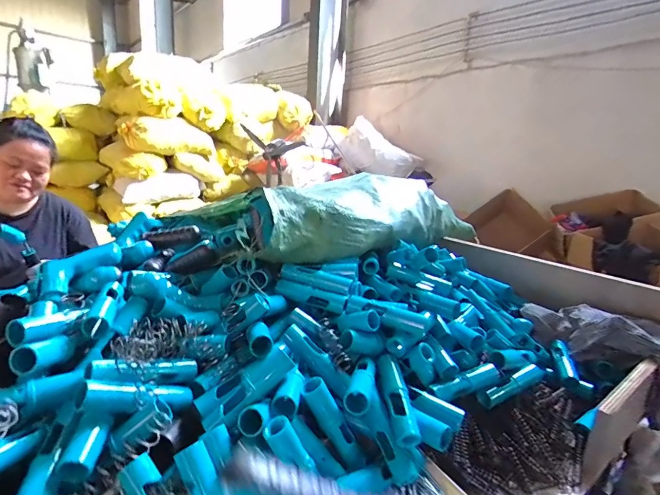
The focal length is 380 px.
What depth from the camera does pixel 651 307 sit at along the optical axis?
2.680ft

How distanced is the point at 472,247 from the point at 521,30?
137.1 cm

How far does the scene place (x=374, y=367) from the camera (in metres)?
0.52

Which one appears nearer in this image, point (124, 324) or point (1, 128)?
point (124, 324)

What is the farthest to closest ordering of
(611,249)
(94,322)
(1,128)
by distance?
1. (611,249)
2. (1,128)
3. (94,322)

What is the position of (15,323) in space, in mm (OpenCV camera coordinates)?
(-350, 84, 422)

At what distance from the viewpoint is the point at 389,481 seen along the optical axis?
0.45m

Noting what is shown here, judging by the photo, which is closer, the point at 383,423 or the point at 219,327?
the point at 383,423

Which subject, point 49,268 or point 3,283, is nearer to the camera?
point 49,268

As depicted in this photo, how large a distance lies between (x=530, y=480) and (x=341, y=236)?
0.44m

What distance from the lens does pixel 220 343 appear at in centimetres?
49.9

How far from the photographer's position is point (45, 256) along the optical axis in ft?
4.15

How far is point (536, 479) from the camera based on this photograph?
1.673 feet

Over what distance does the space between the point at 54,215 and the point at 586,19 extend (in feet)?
6.13

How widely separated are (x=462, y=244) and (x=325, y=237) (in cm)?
58.9

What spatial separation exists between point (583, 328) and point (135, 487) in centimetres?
78.5

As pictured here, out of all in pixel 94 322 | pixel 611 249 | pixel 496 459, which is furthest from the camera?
pixel 611 249

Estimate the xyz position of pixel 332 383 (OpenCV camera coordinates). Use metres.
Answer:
(0.003, 0.185, 0.514)

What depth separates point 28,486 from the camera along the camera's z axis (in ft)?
1.12

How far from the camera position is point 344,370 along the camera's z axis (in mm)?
516

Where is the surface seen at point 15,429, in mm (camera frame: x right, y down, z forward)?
(-317, 184, 382)

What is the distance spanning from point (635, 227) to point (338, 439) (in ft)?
7.47

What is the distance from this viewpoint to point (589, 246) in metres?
2.13
